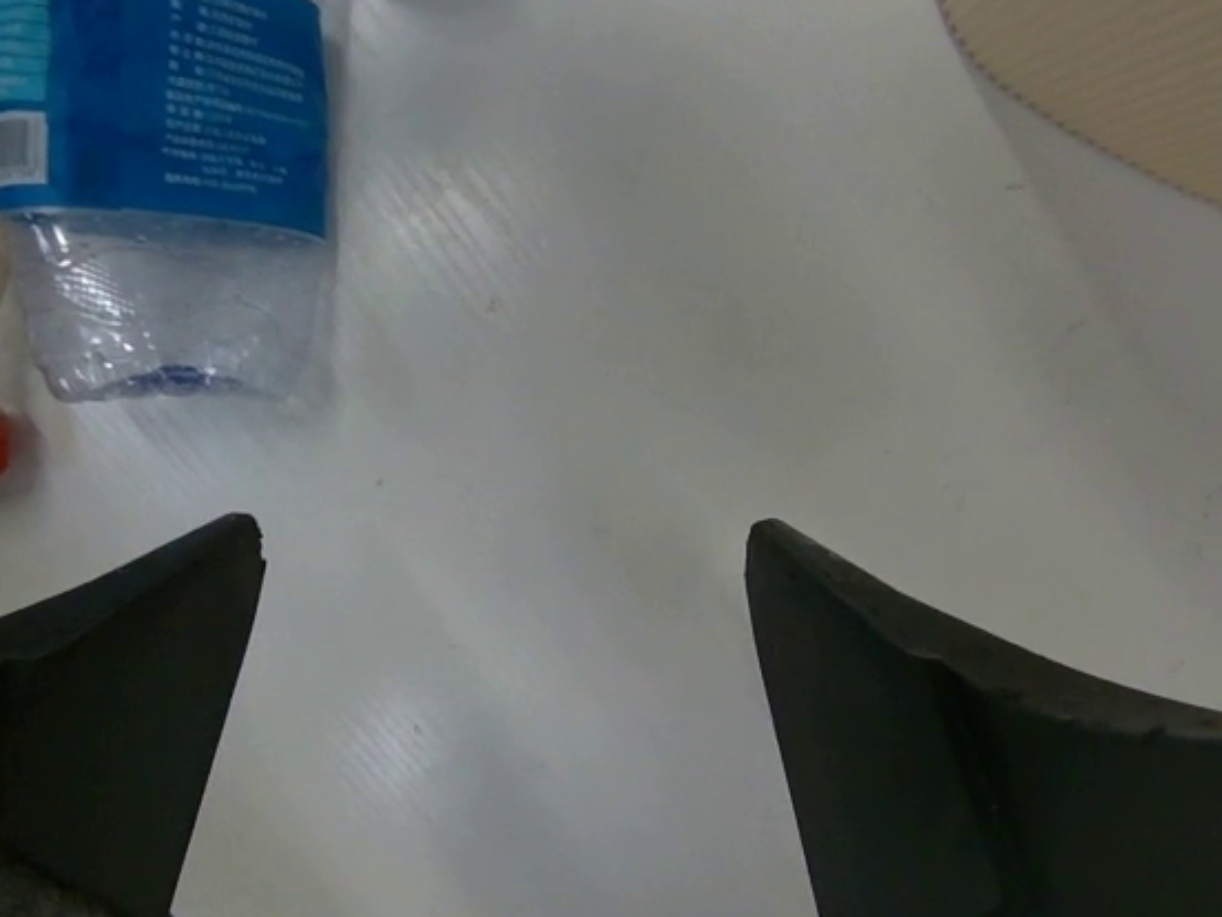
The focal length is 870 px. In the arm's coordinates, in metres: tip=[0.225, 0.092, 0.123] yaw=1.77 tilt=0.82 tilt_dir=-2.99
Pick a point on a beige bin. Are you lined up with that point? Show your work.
Beige bin: pixel (1081, 1)
Where the gripper would land, going straight down: (497, 470)
Offset right in the image ≈ 0.141 m
Offset up in the image ≈ 0.118 m
Image right, in the arm's axes = (cos(yaw), sin(yaw)) = (cos(1.77), sin(1.77)) = (-0.198, 0.980)
Image up, in the arm's axes = (-sin(yaw), cos(yaw)) = (-0.980, -0.198)
Move = offset right × image right + offset up × image up = 0.141 × (-0.198, 0.980) + 0.118 × (-0.980, -0.198) = (-0.144, 0.115) m
Target = tip + move = (0.225, 0.092) + (-0.144, 0.115) = (0.081, 0.207) m
Distance to move = √((-0.144)² + 0.115²) = 0.184 m
Lined up (within 0.02 m)? 0.184 ≥ 0.02, so no
